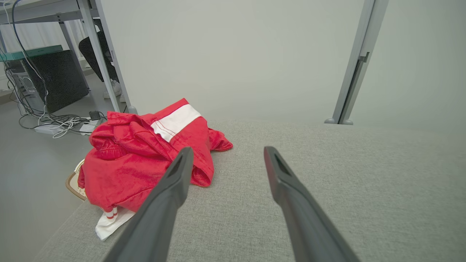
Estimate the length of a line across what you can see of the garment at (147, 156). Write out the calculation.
True size ≈ 25.2 cm
Endpoints: (81, 168), (230, 142)
Size in pixels = √((230 - 81)² + (168 - 142)²) = 151 px
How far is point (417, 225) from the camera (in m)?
0.208
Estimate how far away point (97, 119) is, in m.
1.342
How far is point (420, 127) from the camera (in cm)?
70.3
